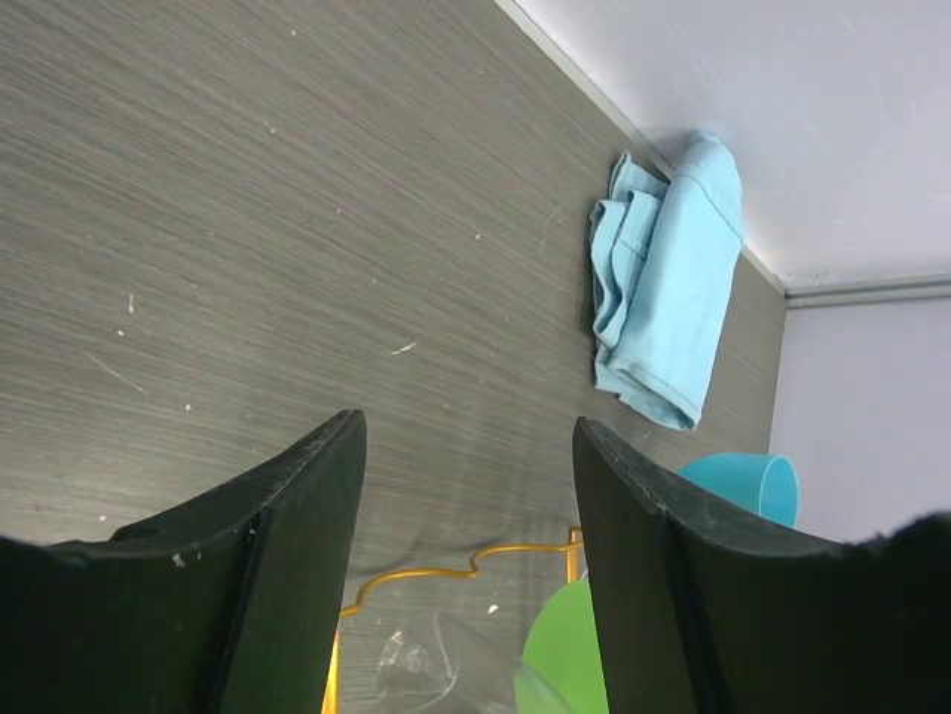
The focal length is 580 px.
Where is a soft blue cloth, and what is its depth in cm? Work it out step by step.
Location: (664, 241)
Edges: (667, 186), (667, 426)
Size in the image = 426 - 186 = 240 px
Physical size: about 26.6 cm
Depth = focal length * physical size / size in the image = 580 * 26.6 / 240 = 64.3 cm
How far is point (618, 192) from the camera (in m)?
0.616
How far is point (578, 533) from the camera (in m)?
0.579
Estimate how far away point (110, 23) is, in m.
0.321
